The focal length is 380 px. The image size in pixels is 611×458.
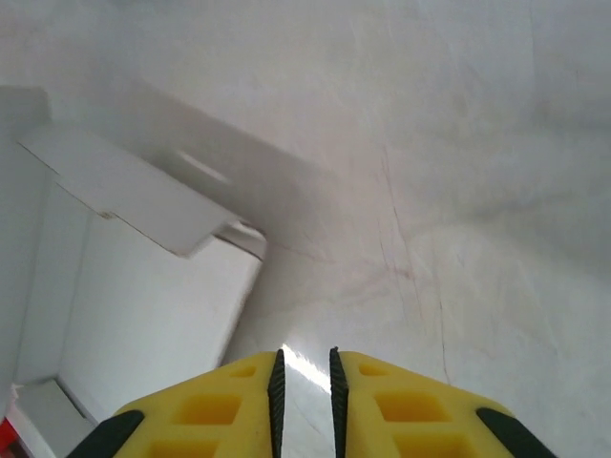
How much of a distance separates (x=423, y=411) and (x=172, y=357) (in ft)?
0.653

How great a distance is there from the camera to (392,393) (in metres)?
0.069

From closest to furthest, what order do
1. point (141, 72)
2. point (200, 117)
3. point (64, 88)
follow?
point (200, 117) → point (141, 72) → point (64, 88)

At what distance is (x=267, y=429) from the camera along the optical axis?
0.065 meters

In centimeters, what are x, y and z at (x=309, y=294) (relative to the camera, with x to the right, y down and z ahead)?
(0.4, 3.2, 18.9)

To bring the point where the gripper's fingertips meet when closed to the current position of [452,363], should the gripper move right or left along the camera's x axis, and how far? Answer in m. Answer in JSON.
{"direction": "right", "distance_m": 0.063}

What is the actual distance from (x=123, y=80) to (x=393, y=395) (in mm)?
264

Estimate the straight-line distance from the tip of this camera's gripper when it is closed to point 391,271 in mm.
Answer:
88

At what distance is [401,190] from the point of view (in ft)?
0.549

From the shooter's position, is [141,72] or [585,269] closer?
[585,269]

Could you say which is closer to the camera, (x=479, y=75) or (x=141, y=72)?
(x=479, y=75)

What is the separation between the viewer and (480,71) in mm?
152

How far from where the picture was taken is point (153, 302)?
23.9 cm

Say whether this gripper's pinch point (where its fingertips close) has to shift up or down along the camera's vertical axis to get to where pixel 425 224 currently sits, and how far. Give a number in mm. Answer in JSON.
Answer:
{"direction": "up", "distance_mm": 37}

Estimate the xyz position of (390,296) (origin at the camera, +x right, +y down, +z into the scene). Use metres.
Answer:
(0.041, 0.030, 0.170)

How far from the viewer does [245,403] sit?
0.214 feet

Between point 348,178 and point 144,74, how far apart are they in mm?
160

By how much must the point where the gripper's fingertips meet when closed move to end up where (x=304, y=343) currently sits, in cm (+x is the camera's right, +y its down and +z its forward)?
(0.0, 2.2, 9.7)

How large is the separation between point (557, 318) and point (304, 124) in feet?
0.453

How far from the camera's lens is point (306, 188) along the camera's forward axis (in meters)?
0.189

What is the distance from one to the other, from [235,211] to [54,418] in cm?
22.8

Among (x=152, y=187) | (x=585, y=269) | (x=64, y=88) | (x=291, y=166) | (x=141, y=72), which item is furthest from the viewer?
(x=64, y=88)

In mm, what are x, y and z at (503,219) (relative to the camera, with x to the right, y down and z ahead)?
(81, -4, 149)

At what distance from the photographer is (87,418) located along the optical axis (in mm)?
271

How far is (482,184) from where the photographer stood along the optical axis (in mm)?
152

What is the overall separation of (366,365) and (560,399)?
0.110 m

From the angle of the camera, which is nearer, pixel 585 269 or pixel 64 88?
pixel 585 269
